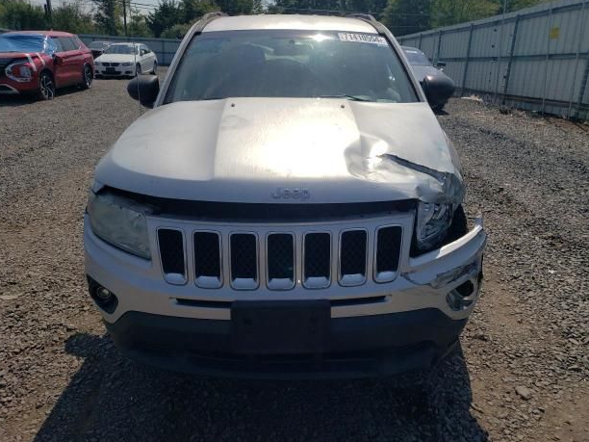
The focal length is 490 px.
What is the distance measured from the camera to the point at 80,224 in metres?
4.62

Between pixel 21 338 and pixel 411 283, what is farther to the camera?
pixel 21 338

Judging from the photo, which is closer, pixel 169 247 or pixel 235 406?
pixel 169 247

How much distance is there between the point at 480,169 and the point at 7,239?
5671mm

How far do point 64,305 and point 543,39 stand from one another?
1362 cm

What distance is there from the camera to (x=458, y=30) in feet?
63.6

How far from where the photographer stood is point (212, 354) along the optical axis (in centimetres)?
203

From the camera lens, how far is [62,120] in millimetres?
10351

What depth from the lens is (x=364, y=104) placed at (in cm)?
289

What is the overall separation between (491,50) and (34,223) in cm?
1576

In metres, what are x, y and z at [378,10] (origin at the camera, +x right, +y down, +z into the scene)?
(10.09, -25.23, 58.84)

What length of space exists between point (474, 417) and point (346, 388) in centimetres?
62

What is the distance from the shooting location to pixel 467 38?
1853cm

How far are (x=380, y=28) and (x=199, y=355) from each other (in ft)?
9.71

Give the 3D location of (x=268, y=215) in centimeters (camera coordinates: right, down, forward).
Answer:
(-10, -2, 192)

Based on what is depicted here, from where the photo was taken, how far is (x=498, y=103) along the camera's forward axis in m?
15.0

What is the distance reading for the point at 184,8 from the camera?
190 feet

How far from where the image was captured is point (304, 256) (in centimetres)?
189

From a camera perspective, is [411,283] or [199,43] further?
[199,43]

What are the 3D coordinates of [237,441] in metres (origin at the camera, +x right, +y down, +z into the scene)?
(-0.25, 0.96, 2.16)

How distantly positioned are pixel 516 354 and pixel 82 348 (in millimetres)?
2459

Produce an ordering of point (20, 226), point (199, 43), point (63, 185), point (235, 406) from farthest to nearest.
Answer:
point (63, 185) → point (20, 226) → point (199, 43) → point (235, 406)

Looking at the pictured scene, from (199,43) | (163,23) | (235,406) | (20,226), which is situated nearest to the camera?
(235,406)
